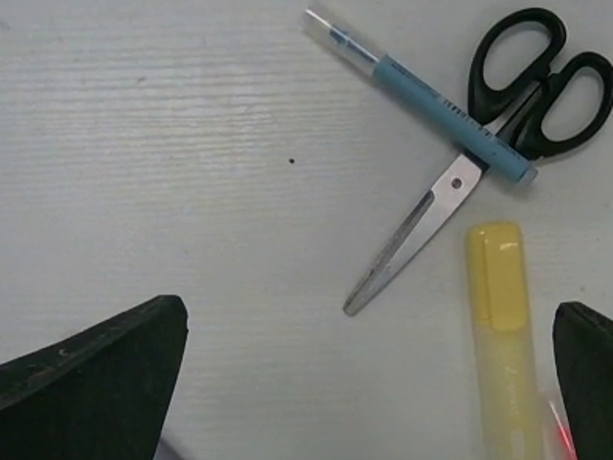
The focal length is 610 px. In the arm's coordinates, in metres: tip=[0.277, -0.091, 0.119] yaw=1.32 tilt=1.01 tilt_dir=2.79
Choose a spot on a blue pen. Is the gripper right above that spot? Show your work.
Blue pen: at (323, 25)
Going straight down, the gripper lands at: (338, 311)
Error right in the image ≈ -0.008 m
Error up in the image ≈ 0.122 m
Image right, in the arm's axes = (cos(yaw), sin(yaw)) = (cos(1.32), sin(1.32)) = (0.248, 0.969)
Image up, in the arm's axes = (-sin(yaw), cos(yaw)) = (-0.969, 0.248)
Move = error right · image right + error up · image up = -0.008 · (0.248, 0.969) + 0.122 · (-0.969, 0.248) = (-0.120, 0.023) m
Target = tip + move = (0.277, -0.091) + (-0.120, 0.023) = (0.157, -0.068) m
Distance to move = √((-0.120)² + 0.023²) = 0.122 m
Lined up (within 0.02 m)? 0.122 ≥ 0.02, so no
